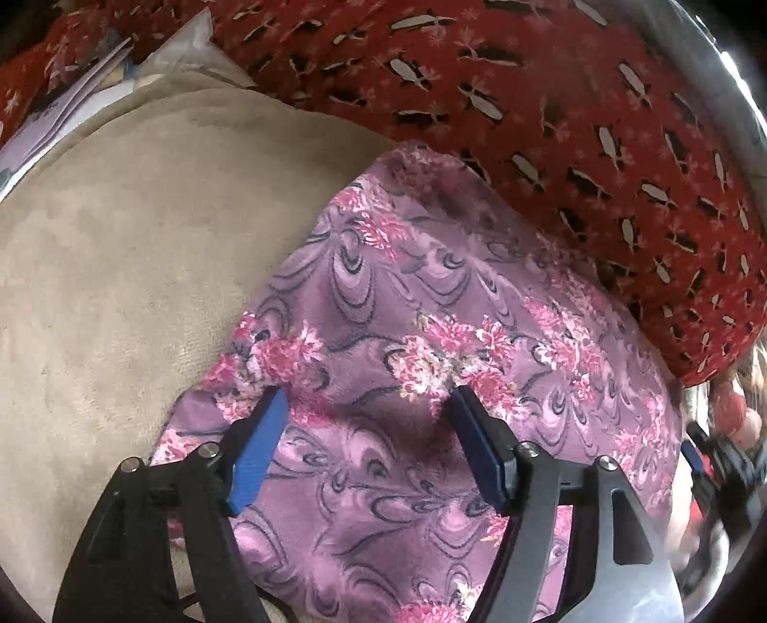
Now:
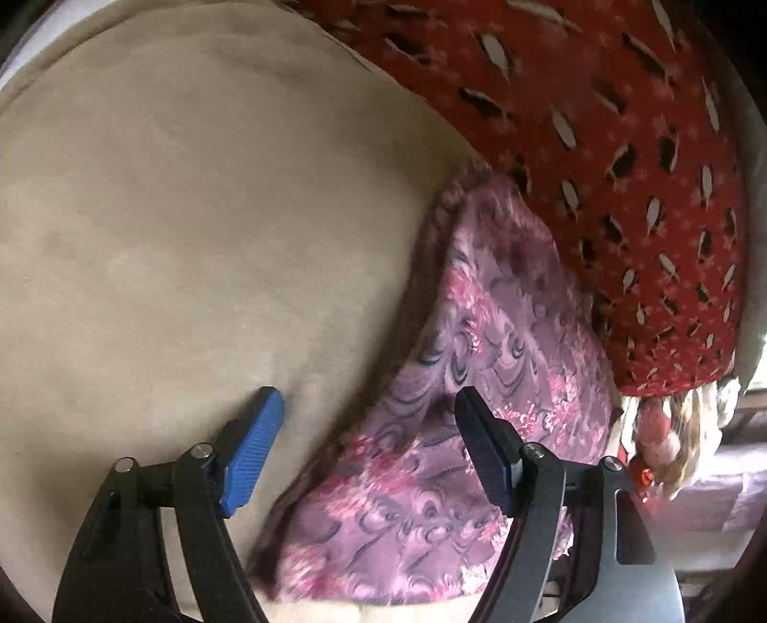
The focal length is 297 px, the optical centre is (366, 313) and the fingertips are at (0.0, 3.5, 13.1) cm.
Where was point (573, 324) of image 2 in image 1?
[559, 268]
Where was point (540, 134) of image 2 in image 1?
[469, 120]
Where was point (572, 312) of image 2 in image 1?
[552, 255]
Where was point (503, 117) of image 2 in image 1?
[435, 121]
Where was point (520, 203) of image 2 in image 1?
[431, 155]
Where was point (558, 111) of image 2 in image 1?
[472, 92]
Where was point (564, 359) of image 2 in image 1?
[554, 297]
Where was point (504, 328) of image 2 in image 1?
[428, 244]
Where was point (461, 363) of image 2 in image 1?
[352, 254]
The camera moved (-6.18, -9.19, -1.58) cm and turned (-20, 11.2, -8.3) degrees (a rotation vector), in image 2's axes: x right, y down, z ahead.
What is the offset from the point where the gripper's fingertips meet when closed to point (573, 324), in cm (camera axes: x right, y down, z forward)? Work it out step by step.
Match in image 1: (559, 268)
Lens distortion: large, but it mostly cancels out here
Corrected for the turn = (559, 268) rotated by (20, -11.2, 8.3) degrees = (511, 189)
Shift in y = 189 - 324 = -135 px
Pixels from centre = 189 - 313 = -124 px
Depth = (focal length * move down - pixels from centre * move ahead) / shift = (297 * (-9.19) - (-124) * (-1.58)) / (-135) = (-2729.43 - 195.92) / (-135) = -2925.35 / (-135) = 21.7 cm
Right of the camera ~ 18.5 cm
Down from the camera ~ 1.0 cm
Offset = (right, down, depth) - fingertips = (18.5, 1.0, 21.7) - (0.0, 3.5, 13.1) = (18.5, -2.5, 8.6) cm
Is that point where the fingertips would close? no
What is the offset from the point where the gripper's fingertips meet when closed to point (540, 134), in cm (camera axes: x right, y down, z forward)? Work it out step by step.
Match in image 1: (469, 120)
Lens distortion: large, but it mostly cancels out here
Corrected for the turn = (469, 120) rotated by (20, -11.2, 8.3) degrees = (474, -35)
Shift in y = -35 - 134 = -169 px
Pixels from centre = -35 - 313 = -348 px
Depth = (focal length * move down - pixels from centre * move ahead) / shift = (297 * (-9.19) - (-348) * (-1.58)) / (-169) = (-2729.43 - 549.84) / (-169) = -3279.27 / (-169) = 19.4 cm
Right of the camera ~ 15.6 cm
Down from the camera ~ -15.9 cm
Offset = (right, down, depth) - fingertips = (15.6, -15.9, 19.4) - (0.0, 3.5, 13.1) = (15.6, -19.4, 6.3) cm
Is that point where the fingertips would close? no
